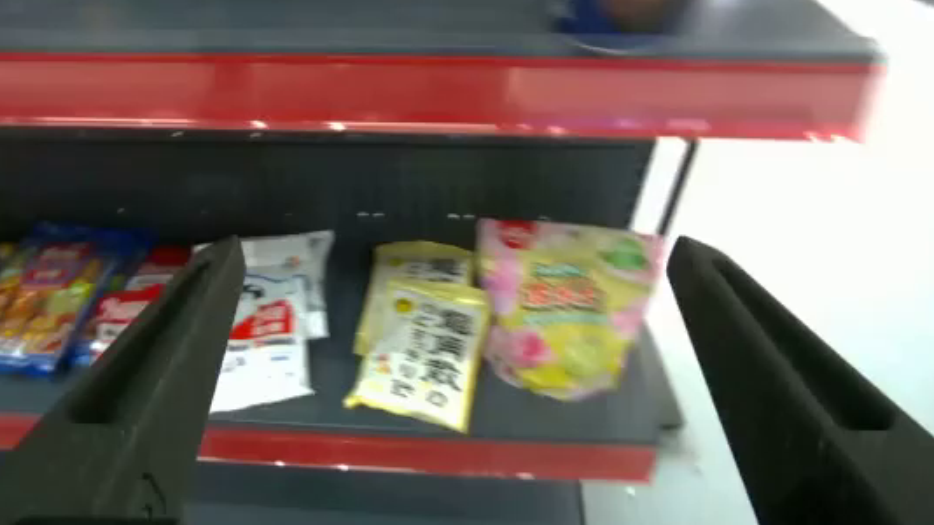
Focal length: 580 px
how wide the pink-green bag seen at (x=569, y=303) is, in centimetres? Looks like 15.5 centimetres.
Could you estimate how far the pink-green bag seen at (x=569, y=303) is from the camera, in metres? 0.593 metres or so.
